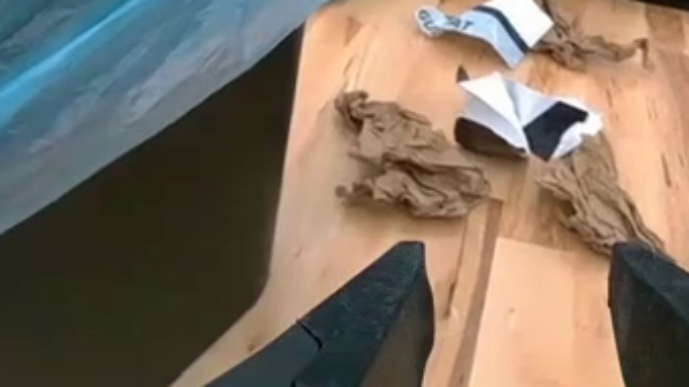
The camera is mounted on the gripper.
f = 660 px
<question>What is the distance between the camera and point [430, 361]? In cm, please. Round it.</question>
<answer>31 centimetres</answer>
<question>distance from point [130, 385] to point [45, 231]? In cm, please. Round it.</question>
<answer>11 centimetres</answer>
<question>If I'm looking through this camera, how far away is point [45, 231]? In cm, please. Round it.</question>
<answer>19 centimetres</answer>
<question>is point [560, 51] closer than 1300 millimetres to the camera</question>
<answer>yes</answer>
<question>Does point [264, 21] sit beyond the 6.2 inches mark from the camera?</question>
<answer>yes</answer>
